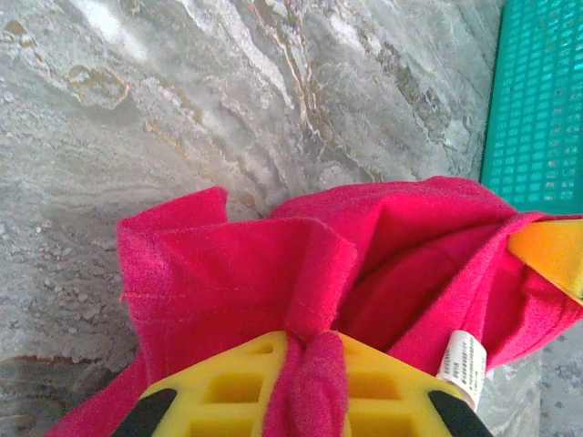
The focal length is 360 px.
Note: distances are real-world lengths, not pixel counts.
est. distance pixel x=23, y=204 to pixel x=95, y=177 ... 2.6 cm
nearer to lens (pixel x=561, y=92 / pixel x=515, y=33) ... pixel x=561, y=92
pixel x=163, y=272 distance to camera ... 12.9 cm
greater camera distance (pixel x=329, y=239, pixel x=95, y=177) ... pixel x=95, y=177
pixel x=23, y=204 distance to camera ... 13.0 cm
